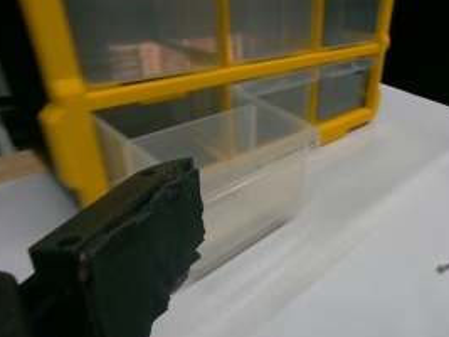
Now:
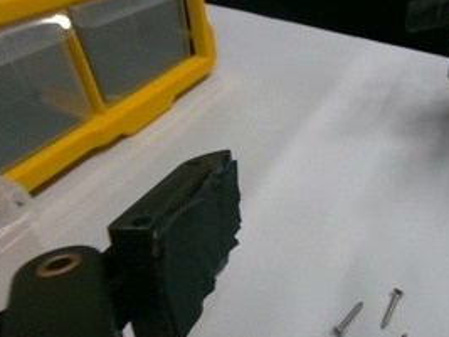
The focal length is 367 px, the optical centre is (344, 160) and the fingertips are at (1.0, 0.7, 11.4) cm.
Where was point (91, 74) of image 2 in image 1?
[315, 103]
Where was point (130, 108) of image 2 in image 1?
[324, 129]
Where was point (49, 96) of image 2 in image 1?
[290, 112]
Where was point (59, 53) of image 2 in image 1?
[307, 88]
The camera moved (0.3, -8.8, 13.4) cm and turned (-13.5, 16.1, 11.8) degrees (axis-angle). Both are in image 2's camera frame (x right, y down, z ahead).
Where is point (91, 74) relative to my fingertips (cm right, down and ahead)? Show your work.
In image 1: (315, 103)
Lens distortion: small
With the camera's turn undone = (315, 103) rotated by (13.5, -16.1, -11.8) degrees = (177, 22)
Disparity in x = 177 - 91 = 86 px
Pixels from centre = 177 - 344 = -167 px
Depth = (focal length × move right - pixels from centre × move ahead) / disparity = (367 × 0.3 - (-167) × 13.4) / 86 = (110.1 - (-2237.8)) / 86 = 2347.9 / 86 = 27.3 cm
Right of the camera ≈ -19.1 cm
Down from the camera ≈ -6.4 cm
From the fingertips = (right, down, depth) - fingertips = (-19.1, -6.4, 27.3) - (1.0, 0.7, 11.4) = (-20.1, -7.1, 15.9) cm
Between the fingers? no
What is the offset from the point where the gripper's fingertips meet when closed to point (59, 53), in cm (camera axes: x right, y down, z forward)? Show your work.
In image 1: (307, 88)
Lens distortion: small
With the camera's turn undone = (307, 88) rotated by (13.5, -16.1, -11.8) degrees = (163, 5)
Disparity in x = 163 - 59 = 104 px
Pixels from centre = 163 - 344 = -181 px
Depth = (focal length × move right - pixels from centre × move ahead) / disparity = (367 × 0.3 - (-181) × 13.4) / 104 = (110.1 - (-2425.4)) / 104 = 2535.5 / 104 = 24.4 cm
Right of the camera ≈ -19.2 cm
Down from the camera ≈ -7.2 cm
From the fingertips = (right, down, depth) - fingertips = (-19.2, -7.2, 24.4) - (1.0, 0.7, 11.4) = (-20.2, -7.9, 13.0) cm
Between the fingers? no
